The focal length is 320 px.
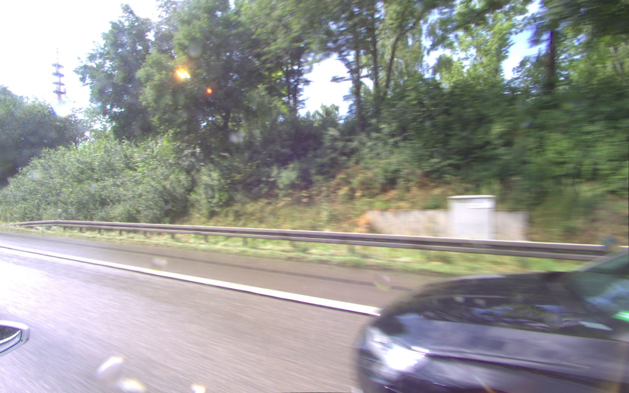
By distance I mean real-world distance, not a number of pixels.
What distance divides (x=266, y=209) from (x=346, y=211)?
13.6ft

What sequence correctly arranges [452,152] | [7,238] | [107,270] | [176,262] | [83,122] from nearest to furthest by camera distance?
[107,270]
[176,262]
[452,152]
[7,238]
[83,122]

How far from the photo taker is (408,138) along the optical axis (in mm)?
14454

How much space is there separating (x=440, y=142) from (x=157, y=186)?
1483 centimetres

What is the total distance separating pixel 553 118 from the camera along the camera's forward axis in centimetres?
1188

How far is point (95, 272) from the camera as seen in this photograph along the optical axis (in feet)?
23.8

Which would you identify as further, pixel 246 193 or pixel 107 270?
pixel 246 193

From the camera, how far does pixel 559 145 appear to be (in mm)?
10034

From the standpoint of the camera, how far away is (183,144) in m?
22.5

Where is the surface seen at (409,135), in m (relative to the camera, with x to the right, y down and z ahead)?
(4.31, -2.90, 14.57)

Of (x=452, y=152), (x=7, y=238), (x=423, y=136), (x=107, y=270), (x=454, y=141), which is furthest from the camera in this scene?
(x=7, y=238)

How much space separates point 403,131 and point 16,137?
45.8 metres

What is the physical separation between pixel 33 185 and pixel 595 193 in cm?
3759

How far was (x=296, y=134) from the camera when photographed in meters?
17.9

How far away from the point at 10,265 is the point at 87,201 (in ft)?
51.2

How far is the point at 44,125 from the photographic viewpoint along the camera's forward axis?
135ft

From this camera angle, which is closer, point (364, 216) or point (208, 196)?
point (364, 216)

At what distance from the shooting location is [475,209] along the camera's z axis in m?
8.73

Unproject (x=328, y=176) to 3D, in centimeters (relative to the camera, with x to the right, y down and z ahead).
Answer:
(64, -118, 1521)

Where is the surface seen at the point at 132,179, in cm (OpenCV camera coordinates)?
(-1140, -138, 2008)

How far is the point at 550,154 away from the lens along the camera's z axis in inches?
398

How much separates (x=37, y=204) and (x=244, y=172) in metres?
21.2
